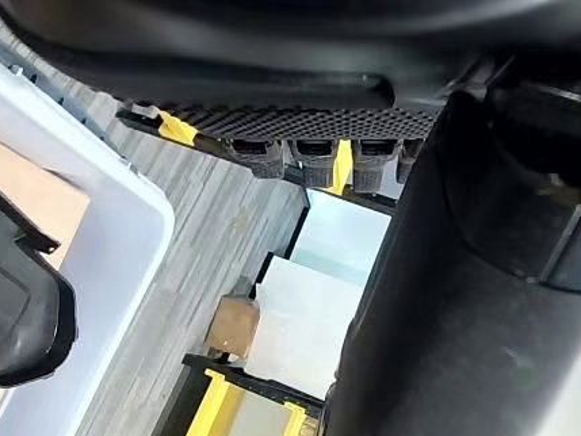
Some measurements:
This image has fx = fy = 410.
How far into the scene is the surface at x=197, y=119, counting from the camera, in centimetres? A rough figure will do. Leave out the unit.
9

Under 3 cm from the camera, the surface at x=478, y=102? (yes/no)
no

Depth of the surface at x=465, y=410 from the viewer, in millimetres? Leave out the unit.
68

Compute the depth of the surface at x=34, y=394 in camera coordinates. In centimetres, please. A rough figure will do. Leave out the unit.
53

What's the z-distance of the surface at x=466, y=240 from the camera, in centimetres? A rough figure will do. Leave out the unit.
6

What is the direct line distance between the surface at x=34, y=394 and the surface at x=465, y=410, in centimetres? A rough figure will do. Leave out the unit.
59

